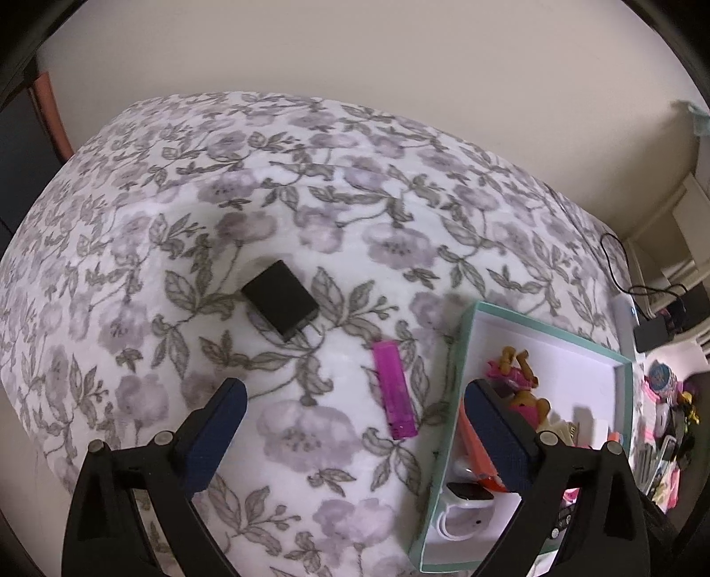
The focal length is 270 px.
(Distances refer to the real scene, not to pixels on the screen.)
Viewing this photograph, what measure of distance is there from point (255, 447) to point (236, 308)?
11.8 centimetres

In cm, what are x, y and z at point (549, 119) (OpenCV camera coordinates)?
(34.5, -32.9, 30.1)

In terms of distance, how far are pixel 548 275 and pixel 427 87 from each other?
0.356m

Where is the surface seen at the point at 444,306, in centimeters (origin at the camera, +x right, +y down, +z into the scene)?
(8.6, 0.1, 25.0)

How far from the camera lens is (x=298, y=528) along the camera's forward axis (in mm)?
157

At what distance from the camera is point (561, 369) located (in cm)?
23.5

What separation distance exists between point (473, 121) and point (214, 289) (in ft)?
1.558

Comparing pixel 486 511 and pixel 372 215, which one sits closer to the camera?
pixel 486 511

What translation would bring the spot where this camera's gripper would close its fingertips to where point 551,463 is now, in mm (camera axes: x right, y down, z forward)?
(55, 9, -79)

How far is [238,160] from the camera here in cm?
30.3

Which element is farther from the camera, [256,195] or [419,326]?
[256,195]

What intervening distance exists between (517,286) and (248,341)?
286 millimetres

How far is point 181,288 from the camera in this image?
0.224 meters

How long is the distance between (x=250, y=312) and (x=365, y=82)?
16.97 inches

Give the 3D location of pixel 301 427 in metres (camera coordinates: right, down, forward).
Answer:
(-0.040, 0.094, 0.193)

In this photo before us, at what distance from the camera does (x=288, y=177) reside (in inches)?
11.47

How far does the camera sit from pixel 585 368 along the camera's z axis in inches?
9.41

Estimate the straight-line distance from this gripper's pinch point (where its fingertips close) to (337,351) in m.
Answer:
0.092

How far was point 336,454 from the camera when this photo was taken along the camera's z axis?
188 mm

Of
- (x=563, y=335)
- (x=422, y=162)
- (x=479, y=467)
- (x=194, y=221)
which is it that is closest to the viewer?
(x=479, y=467)

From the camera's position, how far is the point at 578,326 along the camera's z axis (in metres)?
0.266

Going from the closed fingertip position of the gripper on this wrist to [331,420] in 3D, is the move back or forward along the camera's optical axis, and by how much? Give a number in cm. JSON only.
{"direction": "forward", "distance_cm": 6.8}

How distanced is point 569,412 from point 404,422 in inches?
7.99

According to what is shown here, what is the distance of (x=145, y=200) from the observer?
255mm

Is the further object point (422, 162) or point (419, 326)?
point (422, 162)

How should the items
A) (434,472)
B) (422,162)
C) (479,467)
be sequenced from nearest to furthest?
(479,467) < (434,472) < (422,162)

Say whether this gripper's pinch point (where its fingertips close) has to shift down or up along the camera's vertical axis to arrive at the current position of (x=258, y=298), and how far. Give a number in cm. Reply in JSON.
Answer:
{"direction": "up", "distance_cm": 4.0}
